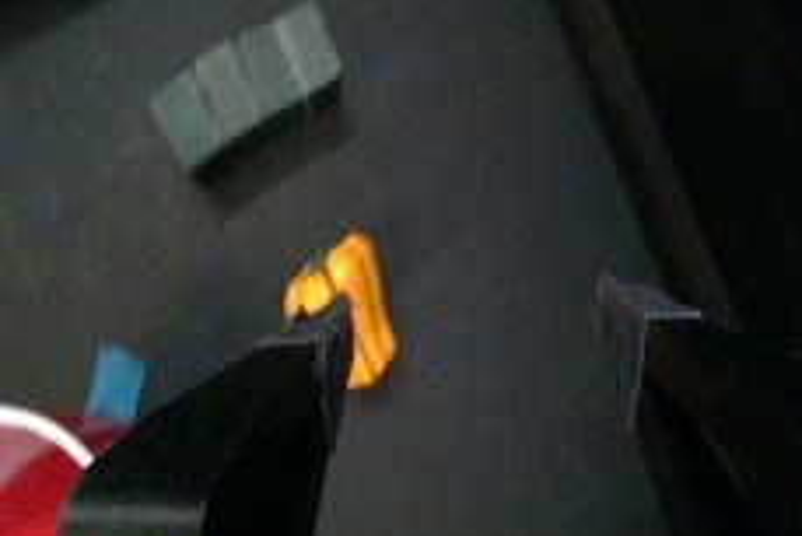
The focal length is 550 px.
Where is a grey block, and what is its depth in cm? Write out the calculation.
Position in the image: (180, 110)
Edge pixels: (167, 131), (207, 111)
Size in pixels = sqrt((207 - 167)^2 + (131 - 111)^2) = 45 px
Physical size ≈ 2.1 cm
Distance from the camera = focal length * physical size / size in pixels = 550 * 2.1 / 45 = 25.7 cm
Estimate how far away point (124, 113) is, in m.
0.302
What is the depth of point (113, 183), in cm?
29.9
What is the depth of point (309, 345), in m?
0.114
